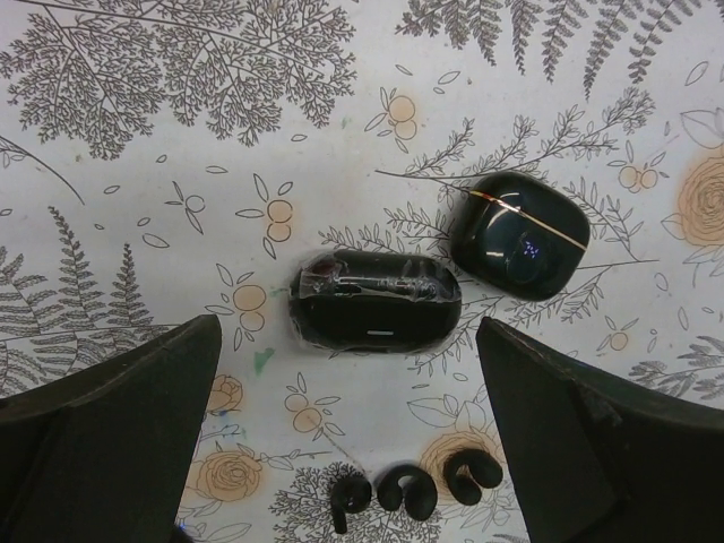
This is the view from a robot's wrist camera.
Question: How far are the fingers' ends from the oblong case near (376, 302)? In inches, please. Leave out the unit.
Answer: 0.6

